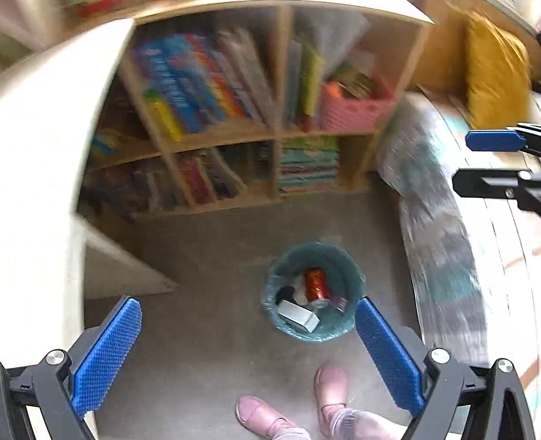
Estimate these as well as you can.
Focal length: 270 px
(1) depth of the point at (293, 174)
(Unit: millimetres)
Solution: 889 millimetres or so.
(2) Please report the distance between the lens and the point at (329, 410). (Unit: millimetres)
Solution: It's 658 millimetres away.
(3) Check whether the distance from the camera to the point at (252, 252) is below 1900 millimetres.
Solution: yep
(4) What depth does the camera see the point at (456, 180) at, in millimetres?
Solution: Maybe 131 millimetres.
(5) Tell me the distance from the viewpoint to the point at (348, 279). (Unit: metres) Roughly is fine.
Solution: The point at (348, 279) sits about 0.69 metres away.
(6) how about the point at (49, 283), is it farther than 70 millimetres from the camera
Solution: yep
